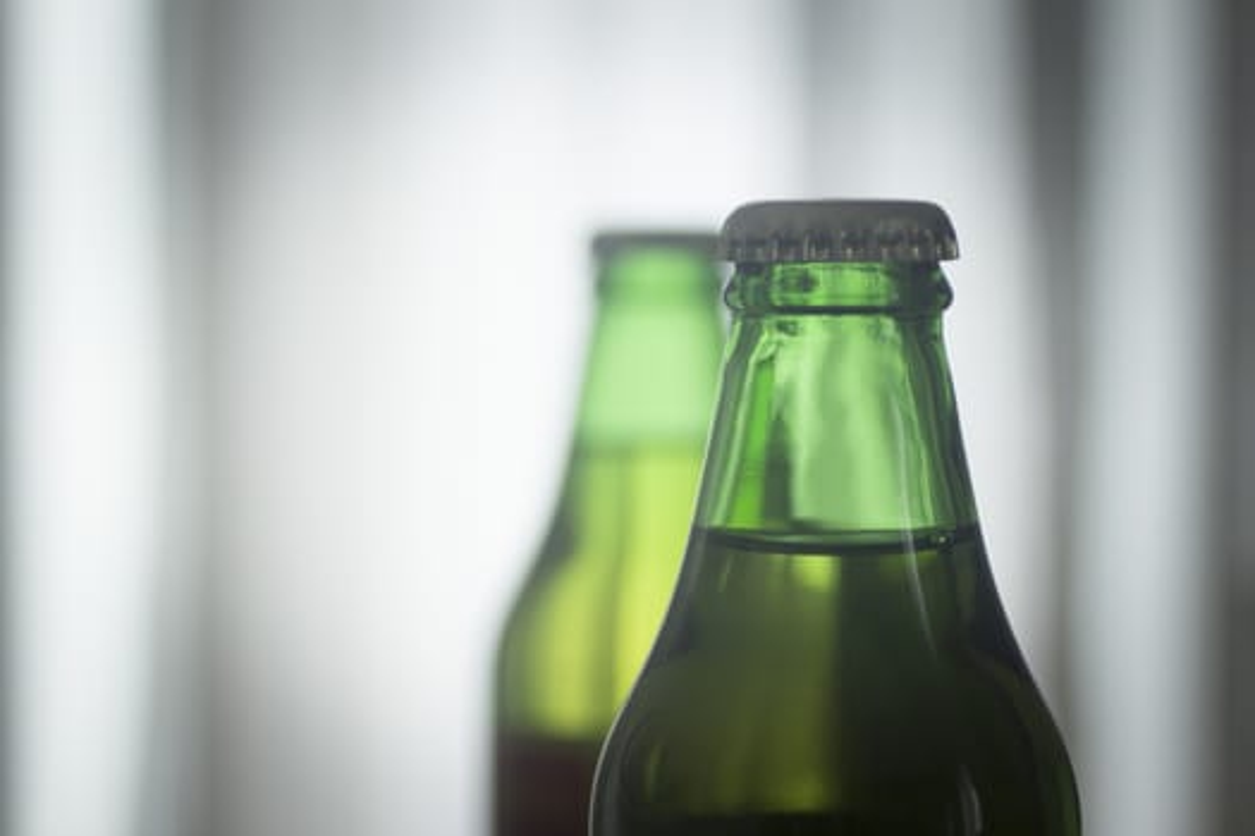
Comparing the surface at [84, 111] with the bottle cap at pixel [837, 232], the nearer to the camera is the bottle cap at pixel [837, 232].
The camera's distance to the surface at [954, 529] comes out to 34.2 cm.
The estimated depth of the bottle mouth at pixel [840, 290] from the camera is 33.9 cm.
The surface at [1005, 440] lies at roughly 42.9 cm from the camera.
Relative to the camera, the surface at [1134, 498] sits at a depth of 43.5 cm.
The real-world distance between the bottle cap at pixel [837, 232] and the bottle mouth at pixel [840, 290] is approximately 1.0 cm.
